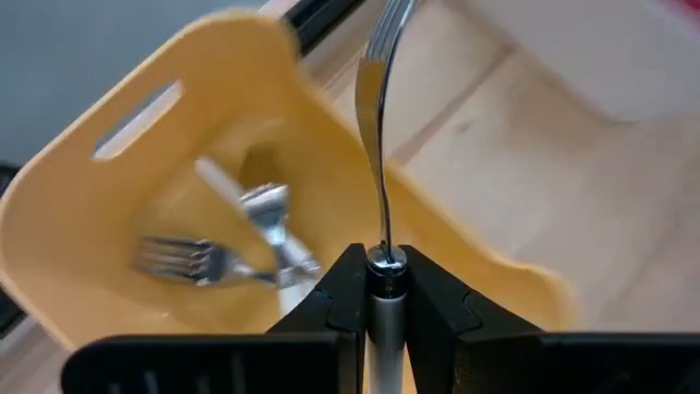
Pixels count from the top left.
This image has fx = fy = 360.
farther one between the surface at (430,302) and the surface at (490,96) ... the surface at (490,96)
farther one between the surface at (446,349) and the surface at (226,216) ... the surface at (226,216)
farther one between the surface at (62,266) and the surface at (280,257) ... the surface at (280,257)
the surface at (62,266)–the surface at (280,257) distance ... 3.8in
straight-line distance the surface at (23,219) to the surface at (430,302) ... 6.2in
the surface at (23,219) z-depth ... 5.4in
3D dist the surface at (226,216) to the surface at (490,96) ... 7.3in
